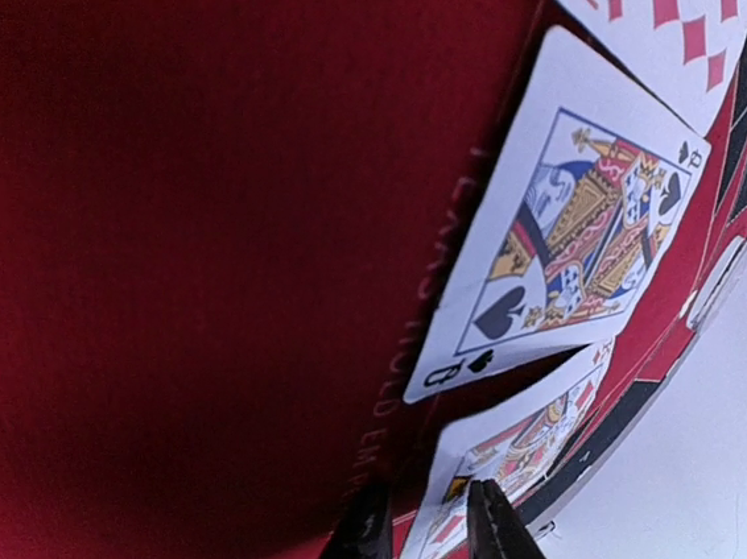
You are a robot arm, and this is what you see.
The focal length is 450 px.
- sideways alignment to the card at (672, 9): 4.4 centimetres to the right
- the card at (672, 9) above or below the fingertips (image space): above
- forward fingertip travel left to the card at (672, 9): 1.4 centimetres
